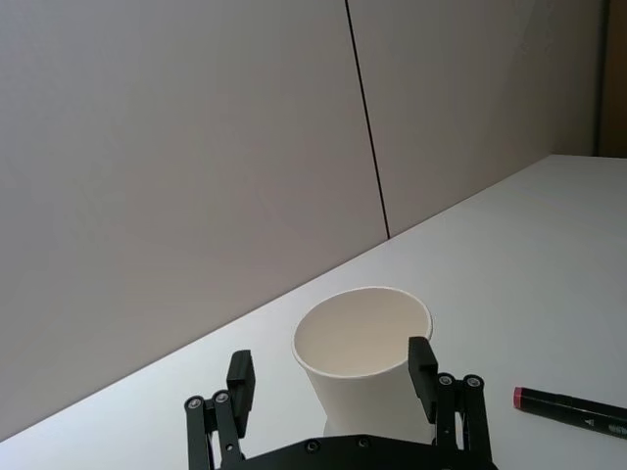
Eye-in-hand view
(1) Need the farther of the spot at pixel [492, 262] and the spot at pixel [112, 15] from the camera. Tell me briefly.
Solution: Looks like the spot at pixel [492, 262].
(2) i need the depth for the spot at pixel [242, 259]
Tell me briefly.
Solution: Close to 18.7 in.
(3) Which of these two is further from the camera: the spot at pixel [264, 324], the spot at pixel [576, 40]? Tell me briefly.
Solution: the spot at pixel [576, 40]
